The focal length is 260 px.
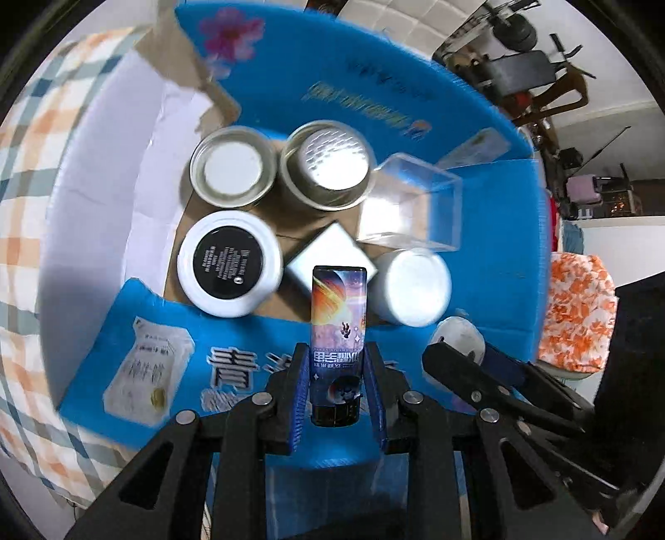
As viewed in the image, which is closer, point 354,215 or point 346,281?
point 346,281

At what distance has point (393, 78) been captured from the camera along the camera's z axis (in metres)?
0.133

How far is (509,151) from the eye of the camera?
0.573ft

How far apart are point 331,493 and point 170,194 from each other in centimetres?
35.0

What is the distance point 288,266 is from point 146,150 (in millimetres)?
133

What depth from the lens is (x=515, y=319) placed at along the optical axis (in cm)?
18.4

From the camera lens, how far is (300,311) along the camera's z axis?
8.04 inches

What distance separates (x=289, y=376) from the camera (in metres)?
0.088

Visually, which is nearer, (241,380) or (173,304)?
(241,380)

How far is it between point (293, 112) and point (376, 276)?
14.9cm

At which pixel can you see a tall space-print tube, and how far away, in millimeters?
[339, 328], 98 millimeters

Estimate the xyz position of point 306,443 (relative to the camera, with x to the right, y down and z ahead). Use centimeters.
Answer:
(-1.4, 8.2, 11.1)

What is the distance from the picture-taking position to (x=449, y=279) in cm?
23.2

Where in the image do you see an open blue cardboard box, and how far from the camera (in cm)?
[416, 112], 16.1 cm

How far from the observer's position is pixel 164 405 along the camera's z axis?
0.098 m

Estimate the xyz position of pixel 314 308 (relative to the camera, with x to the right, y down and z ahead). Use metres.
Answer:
(-0.008, 0.010, 0.099)

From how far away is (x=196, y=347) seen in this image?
0.143 metres

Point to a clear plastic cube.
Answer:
(412, 208)

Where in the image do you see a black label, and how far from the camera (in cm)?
(229, 262), 15.7 cm

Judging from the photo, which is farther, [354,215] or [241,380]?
[354,215]

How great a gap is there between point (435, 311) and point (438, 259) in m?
0.044
